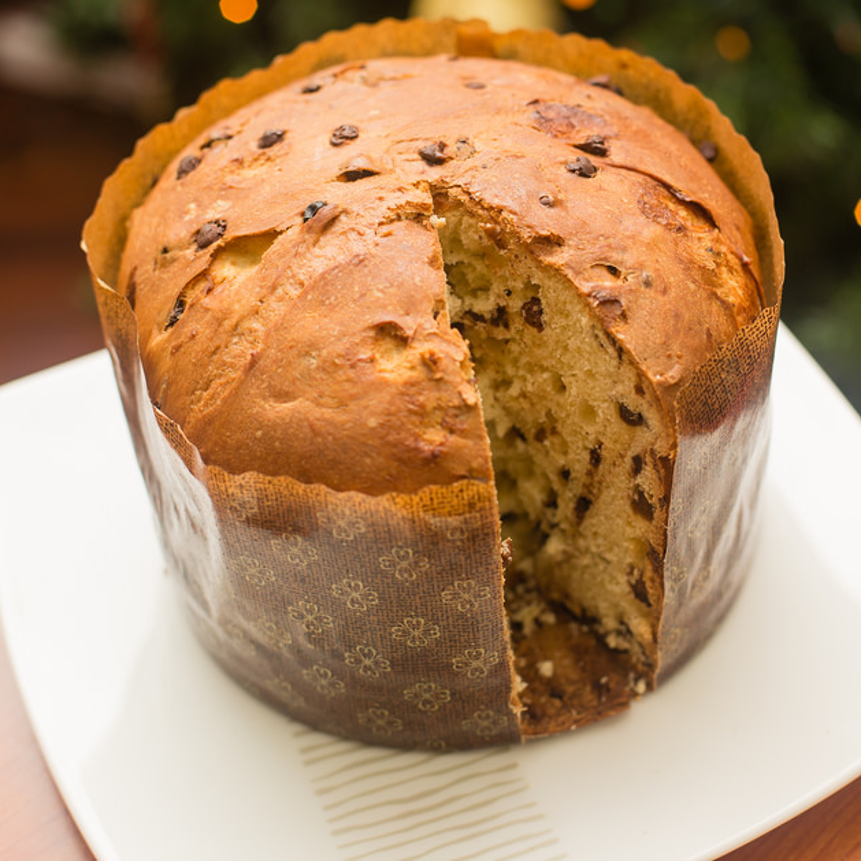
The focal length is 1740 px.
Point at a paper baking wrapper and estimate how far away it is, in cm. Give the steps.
Location: (426, 555)
Opposite edges: (258, 694), (700, 95)
Span in pixels = √((700 - 258)² + (694 - 95)²) = 744 px
Actual span ≈ 20.2 cm
Distance = focal length · actual span / span in pixels = 1740 · 20.2 / 744 = 47.2 cm
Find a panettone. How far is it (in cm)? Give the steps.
Location: (445, 383)
Opposite edges: (362, 30), (535, 731)
Span in pixels = √((535 - 362)² + (731 - 30)²) = 722 px
Actual span ≈ 19.8 cm
Distance = focal length · actual span / span in pixels = 1740 · 19.8 / 722 = 47.7 cm
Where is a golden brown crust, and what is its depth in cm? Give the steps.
Location: (370, 264)
Opposite edges: (140, 320), (728, 192)
Span in pixels = √((728 - 140)² + (320 - 192)²) = 602 px
Actual span ≈ 16.3 cm
Distance = focal length · actual span / span in pixels = 1740 · 16.3 / 602 = 47.1 cm
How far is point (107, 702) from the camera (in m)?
0.499
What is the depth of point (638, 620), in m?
0.513
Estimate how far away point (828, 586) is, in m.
0.533
